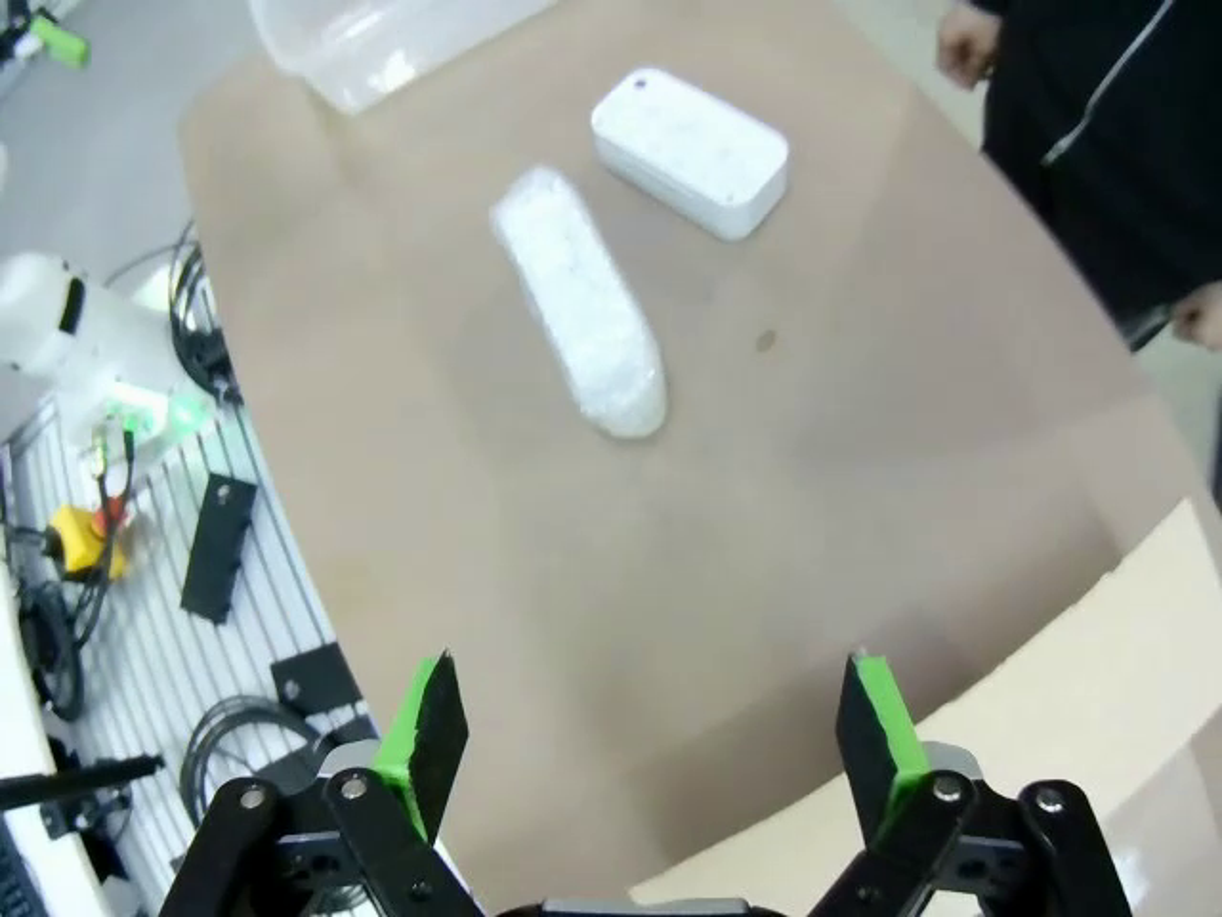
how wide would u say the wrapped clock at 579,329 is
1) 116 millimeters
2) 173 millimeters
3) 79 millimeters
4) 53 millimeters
4
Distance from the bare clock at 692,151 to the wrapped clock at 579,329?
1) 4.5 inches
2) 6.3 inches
2
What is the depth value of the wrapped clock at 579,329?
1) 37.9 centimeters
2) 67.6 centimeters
1
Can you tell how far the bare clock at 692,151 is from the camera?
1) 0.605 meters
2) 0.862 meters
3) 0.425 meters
3
